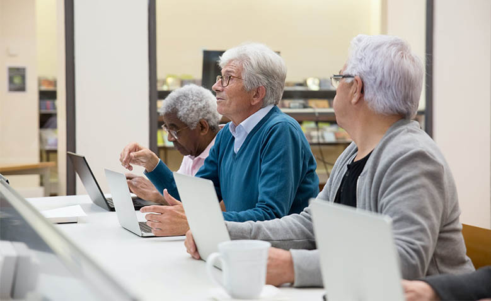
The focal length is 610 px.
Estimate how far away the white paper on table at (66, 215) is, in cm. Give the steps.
Edges: (45, 217), (84, 211)
True size ≈ 14.8 cm
Size in pixels = √((84 - 45)² + (217 - 211)²) = 39 px
Distance = focal length × true size / size in pixels = 610 × 14.8 / 39 = 231.5 cm
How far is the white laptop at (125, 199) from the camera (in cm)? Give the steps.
Edges: (107, 169), (140, 236)
True size ≈ 24.8 cm
Size in pixels = √((140 - 107)² + (236 - 169)²) = 75 px
Distance = focal length × true size / size in pixels = 610 × 24.8 / 75 = 201.7 cm
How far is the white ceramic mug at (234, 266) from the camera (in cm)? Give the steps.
Edges: (207, 269), (266, 269)
True size ≈ 11.3 cm
Size in pixels = 266 - 207 = 59 px
Distance = focal length × true size / size in pixels = 610 × 11.3 / 59 = 116.8 cm
